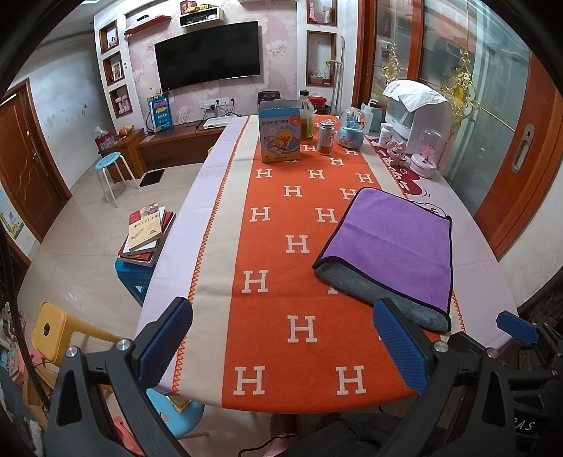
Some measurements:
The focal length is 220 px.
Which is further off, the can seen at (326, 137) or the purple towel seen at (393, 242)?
the can
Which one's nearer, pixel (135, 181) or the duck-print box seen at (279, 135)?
the duck-print box seen at (279, 135)
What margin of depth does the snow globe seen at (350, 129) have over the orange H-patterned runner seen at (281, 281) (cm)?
29.5cm
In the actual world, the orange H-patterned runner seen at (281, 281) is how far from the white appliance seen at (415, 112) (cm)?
74.0cm
